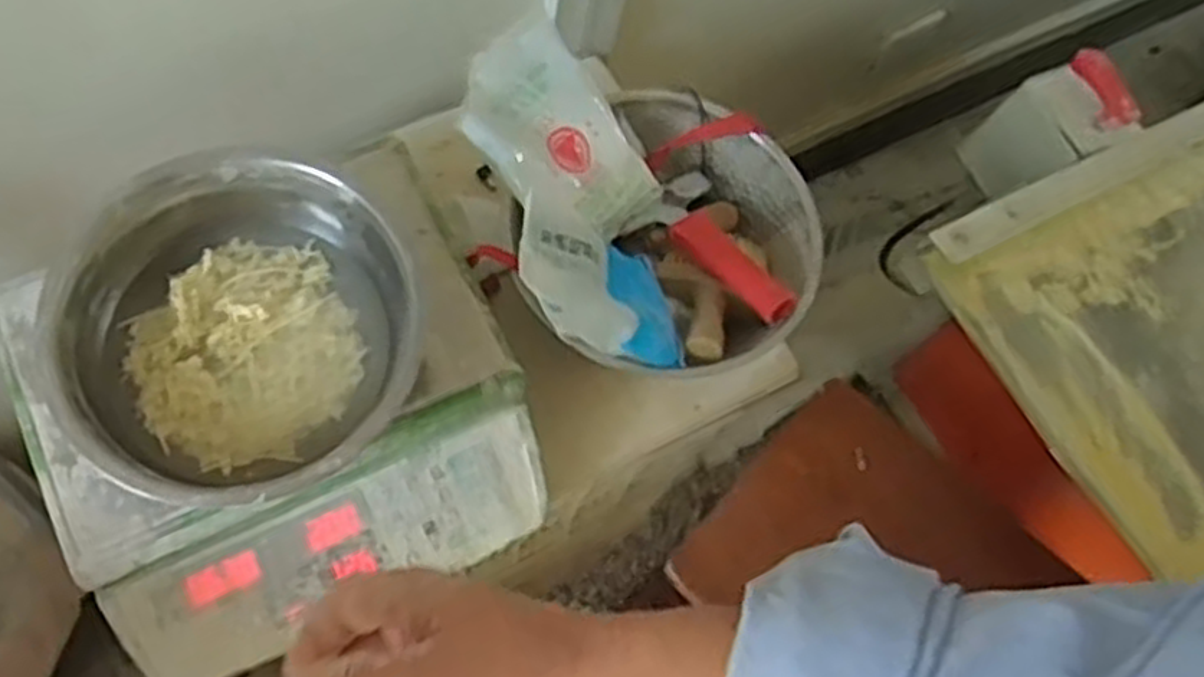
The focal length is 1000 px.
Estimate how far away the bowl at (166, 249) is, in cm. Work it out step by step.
Edges: (38, 329), (422, 329)
Physical span ≈ 25.9 cm
Span in pixels = 422 − 38 = 384 px
Distance = focal length × physical span ÷ span in pixels = 1000 × 25.9 ÷ 384 = 67.4 cm
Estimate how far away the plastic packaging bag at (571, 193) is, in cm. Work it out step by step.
Edges: (521, 24), (655, 368)
Physical span ≈ 28.0 cm
Span in pixels = √((655 − 521)² + (368 − 24)²) = 369 px
Distance = focal length × physical span ÷ span in pixels = 1000 × 28.0 ÷ 369 = 75.9 cm
